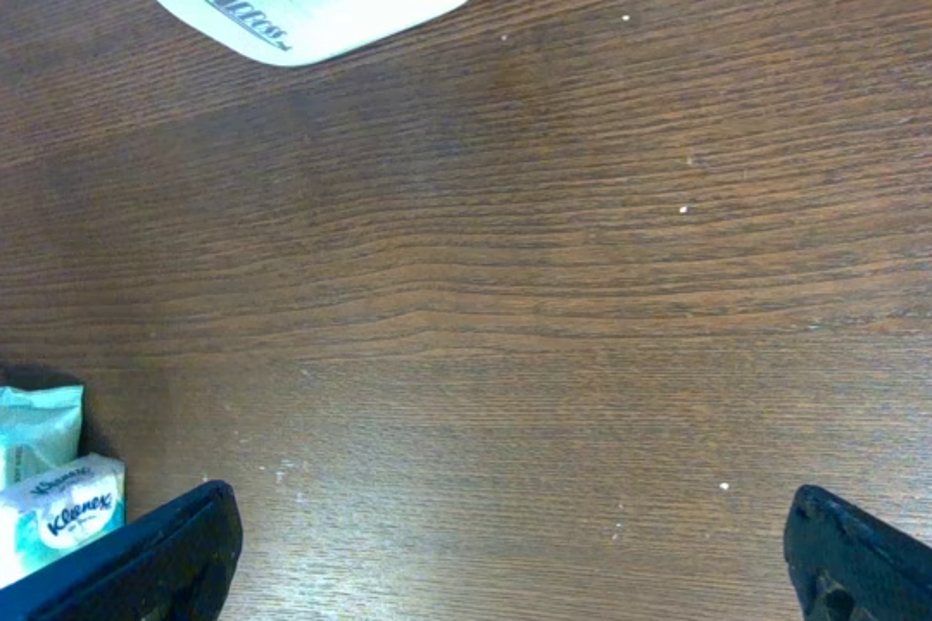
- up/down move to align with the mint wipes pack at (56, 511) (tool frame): 110 millimetres down
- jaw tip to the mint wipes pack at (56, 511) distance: 253 millimetres
